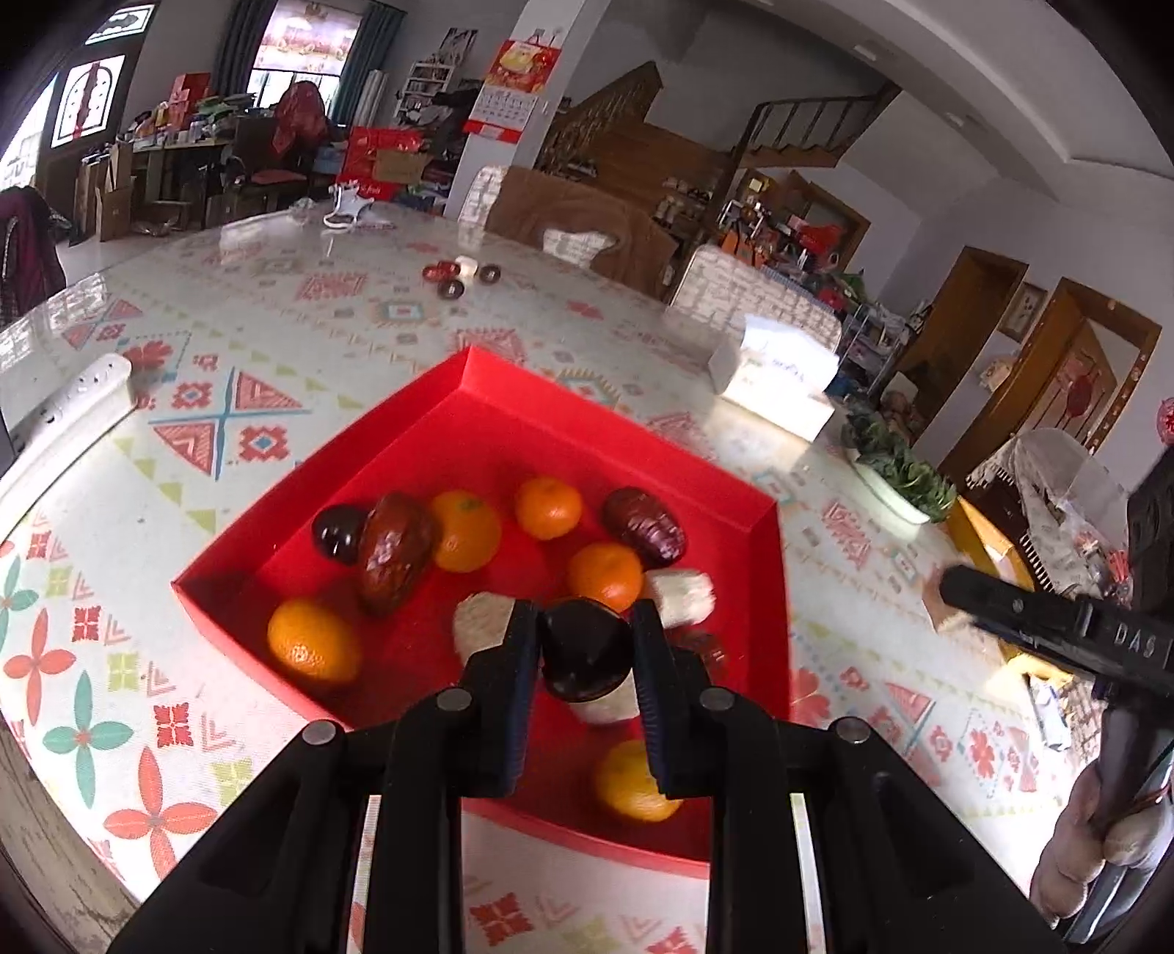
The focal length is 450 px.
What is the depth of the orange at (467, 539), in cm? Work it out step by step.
Physical size ~ 3.4 cm
Edges: (464, 491), (469, 571)
Apparent size = sqrt((469 - 464)**2 + (571 - 491)**2) = 80 px
Depth = focal length * physical size / apparent size = 450 * 3.4 / 80 = 19.1 cm
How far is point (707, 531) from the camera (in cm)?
28.9
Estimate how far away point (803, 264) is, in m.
2.622
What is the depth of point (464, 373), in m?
0.293
